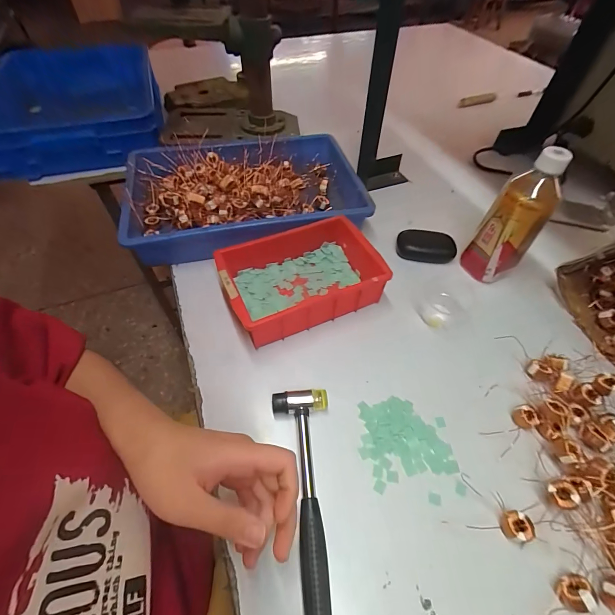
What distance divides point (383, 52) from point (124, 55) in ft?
2.030

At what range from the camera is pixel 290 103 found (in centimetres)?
84.8

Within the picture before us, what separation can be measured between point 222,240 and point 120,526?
35.0cm

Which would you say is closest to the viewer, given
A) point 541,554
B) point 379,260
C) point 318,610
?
point 318,610

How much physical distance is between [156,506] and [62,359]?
0.180 m

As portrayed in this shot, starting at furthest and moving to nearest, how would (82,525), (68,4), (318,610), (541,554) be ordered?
(68,4) → (541,554) → (318,610) → (82,525)

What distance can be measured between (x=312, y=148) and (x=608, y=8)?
0.535 m

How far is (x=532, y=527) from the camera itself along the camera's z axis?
0.287 metres

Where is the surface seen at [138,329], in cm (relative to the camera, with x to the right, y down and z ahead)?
(-64.1, 8.3, 121.3)

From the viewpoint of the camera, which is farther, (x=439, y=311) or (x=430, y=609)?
(x=439, y=311)

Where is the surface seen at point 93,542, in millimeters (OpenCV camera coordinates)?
(-134, 147, 201)

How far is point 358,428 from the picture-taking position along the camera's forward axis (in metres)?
0.352

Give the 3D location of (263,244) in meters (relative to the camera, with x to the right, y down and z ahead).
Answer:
(-0.060, -0.085, 0.433)

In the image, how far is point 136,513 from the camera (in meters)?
0.231

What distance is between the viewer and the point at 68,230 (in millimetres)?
1246

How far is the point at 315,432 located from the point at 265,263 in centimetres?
24.1

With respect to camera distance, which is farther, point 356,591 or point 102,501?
point 356,591

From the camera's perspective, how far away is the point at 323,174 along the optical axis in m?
0.604

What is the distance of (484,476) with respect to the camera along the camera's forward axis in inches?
12.77

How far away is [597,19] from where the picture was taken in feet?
1.744

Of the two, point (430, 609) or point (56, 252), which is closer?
point (430, 609)

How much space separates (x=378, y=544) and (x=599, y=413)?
0.278 m

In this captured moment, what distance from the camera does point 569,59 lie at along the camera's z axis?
58.1cm
